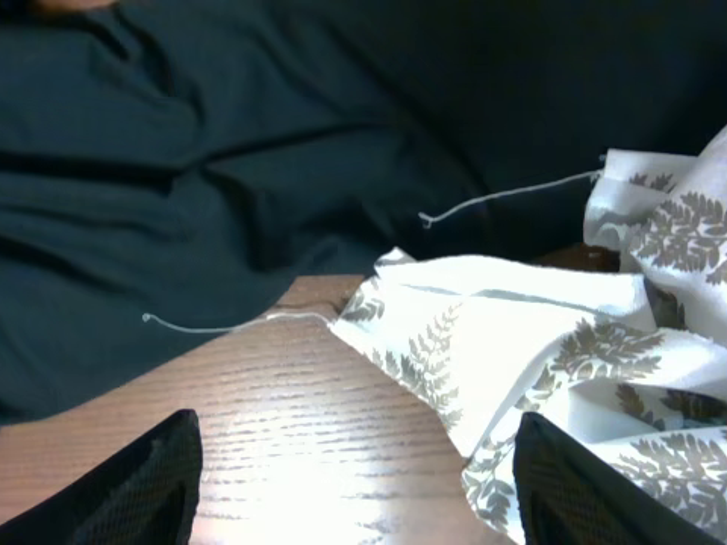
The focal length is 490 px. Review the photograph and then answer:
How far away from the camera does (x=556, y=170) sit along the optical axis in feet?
0.773

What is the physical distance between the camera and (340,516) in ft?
0.827

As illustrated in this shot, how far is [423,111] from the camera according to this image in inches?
9.43

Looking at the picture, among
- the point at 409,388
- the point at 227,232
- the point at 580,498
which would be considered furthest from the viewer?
the point at 227,232

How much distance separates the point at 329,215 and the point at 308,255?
2.2 centimetres

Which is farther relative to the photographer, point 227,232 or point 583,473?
point 227,232

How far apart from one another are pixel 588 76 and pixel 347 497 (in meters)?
0.238

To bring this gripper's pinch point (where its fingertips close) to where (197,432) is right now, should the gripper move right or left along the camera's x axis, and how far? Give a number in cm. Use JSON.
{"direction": "left", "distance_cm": 3.0}

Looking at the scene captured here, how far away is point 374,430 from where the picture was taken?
0.249 metres

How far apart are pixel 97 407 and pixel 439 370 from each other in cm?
18.3

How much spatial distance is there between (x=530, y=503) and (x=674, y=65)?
229mm

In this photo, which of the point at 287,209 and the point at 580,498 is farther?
the point at 287,209

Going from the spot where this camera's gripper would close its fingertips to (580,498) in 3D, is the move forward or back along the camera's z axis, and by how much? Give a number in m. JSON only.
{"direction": "back", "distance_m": 0.027}

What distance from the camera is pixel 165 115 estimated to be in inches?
9.84

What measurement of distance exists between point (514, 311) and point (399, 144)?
9.7 centimetres

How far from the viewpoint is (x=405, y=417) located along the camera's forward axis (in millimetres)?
247

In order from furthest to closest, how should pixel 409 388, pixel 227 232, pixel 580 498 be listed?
1. pixel 227 232
2. pixel 409 388
3. pixel 580 498

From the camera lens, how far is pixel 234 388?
0.832 feet

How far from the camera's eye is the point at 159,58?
248mm

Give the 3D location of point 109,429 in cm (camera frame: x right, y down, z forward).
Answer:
(-13.6, 8.4, 26.0)

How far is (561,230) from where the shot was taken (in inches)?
9.33

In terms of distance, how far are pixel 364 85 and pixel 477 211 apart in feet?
0.273

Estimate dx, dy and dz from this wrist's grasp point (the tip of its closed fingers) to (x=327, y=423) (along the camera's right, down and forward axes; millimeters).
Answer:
(-17, 42, 155)

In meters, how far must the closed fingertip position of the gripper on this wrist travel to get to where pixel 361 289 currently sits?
0.143

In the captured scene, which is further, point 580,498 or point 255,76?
point 255,76

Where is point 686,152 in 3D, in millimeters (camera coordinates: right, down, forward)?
(152, -57, 230)

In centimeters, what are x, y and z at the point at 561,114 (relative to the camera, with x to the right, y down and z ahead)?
(9.4, -7.5, 23.4)
